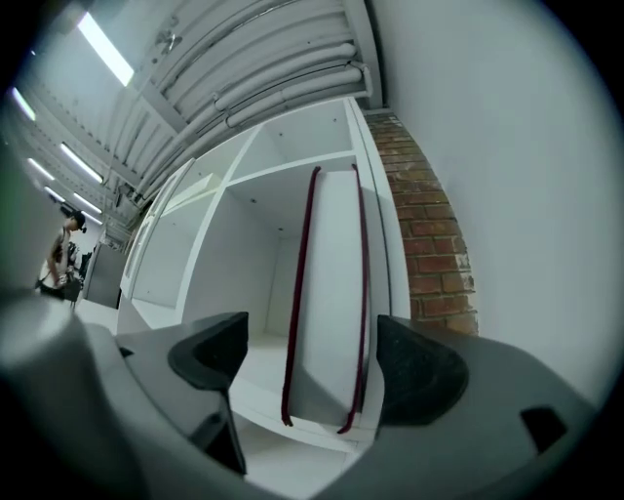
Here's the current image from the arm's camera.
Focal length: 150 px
Who is nearer to the camera, pixel column 333, row 174 or pixel column 424, row 232?
A: pixel column 424, row 232 B: pixel column 333, row 174
=> B: pixel column 333, row 174
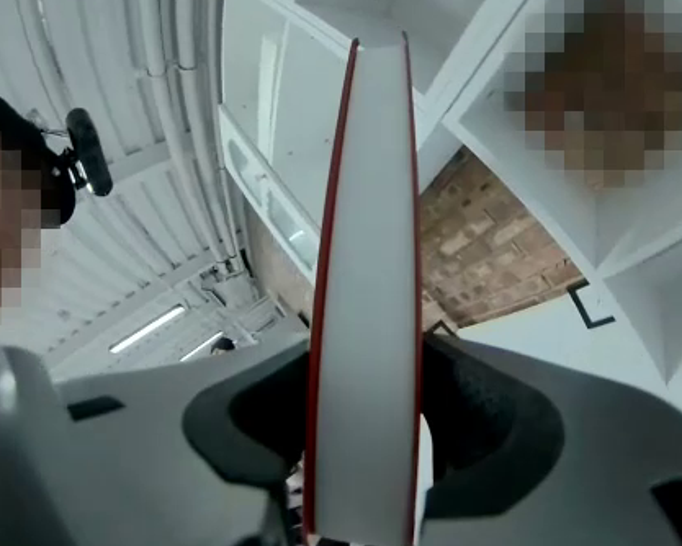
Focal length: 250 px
Who is nearer to the camera, pixel column 483, row 334 or pixel column 208, row 298?
A: pixel column 483, row 334 B: pixel column 208, row 298
=> A: pixel column 483, row 334
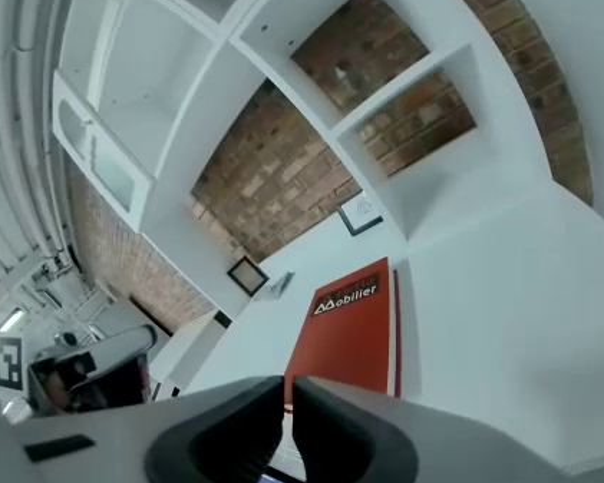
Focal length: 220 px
Who is nearer to the camera, pixel column 198, row 381 or pixel column 158, row 301?
A: pixel column 158, row 301 B: pixel column 198, row 381
=> B: pixel column 198, row 381
